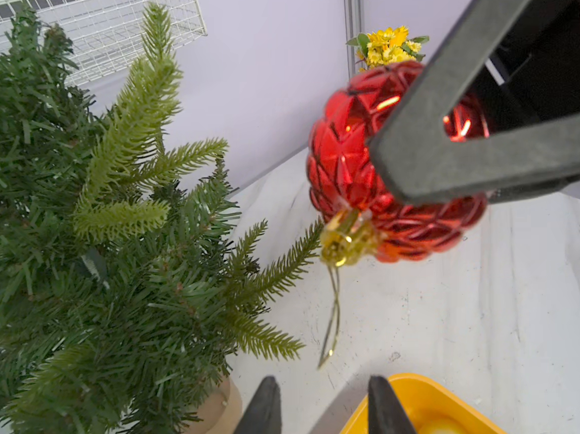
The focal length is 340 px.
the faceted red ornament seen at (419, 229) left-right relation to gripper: Right
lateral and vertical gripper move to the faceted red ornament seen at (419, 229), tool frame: Right 0.024 metres and up 0.040 metres
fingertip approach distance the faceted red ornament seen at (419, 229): 0.018 metres
